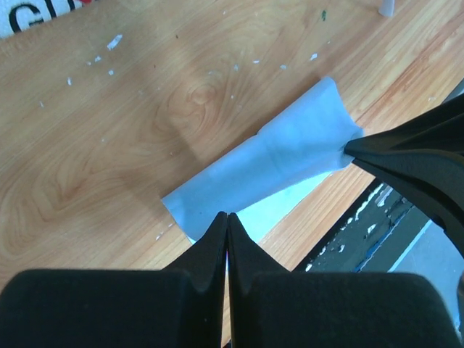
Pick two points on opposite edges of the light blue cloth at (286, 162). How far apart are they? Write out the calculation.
True span ≈ 13.4 cm
Opposite edges: (188, 236), (349, 116)
Span in pixels = √((349 − 188)² + (236 − 116)²) = 201 px
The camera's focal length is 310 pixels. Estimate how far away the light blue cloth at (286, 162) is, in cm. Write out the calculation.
Distance = focal length × true span / span in pixels = 310 × 13.4 / 201 = 20.7 cm
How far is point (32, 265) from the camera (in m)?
0.148
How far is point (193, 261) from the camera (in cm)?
8.5
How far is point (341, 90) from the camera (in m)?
0.226
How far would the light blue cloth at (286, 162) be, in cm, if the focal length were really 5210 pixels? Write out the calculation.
Distance = focal length × true span / span in pixels = 5210 × 13.4 / 201 = 347.3 cm
